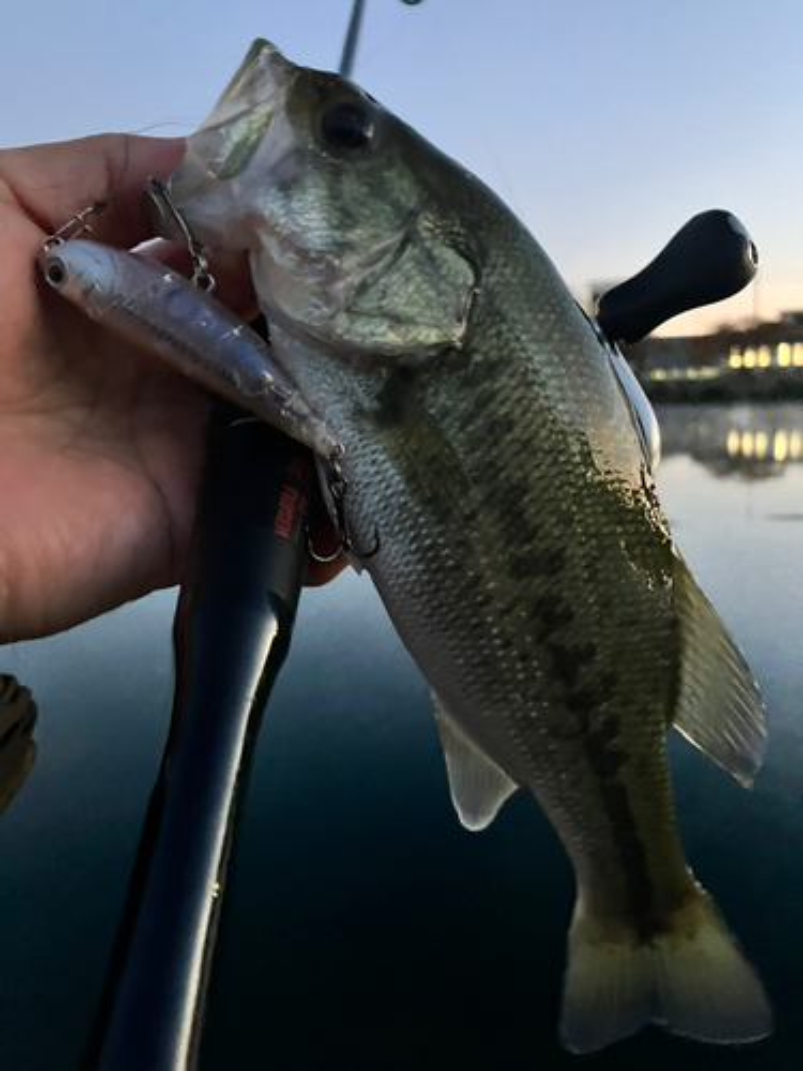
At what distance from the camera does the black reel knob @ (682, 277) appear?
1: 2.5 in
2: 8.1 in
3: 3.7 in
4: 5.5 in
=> 2
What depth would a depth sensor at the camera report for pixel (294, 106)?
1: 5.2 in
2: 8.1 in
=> 2
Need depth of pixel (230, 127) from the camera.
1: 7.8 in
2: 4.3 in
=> 1
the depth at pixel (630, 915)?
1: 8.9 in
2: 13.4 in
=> 1
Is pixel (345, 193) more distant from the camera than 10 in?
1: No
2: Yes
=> 1
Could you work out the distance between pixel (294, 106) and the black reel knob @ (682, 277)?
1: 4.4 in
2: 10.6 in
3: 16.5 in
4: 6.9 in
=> 1
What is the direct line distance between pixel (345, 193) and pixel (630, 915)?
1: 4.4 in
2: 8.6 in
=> 2
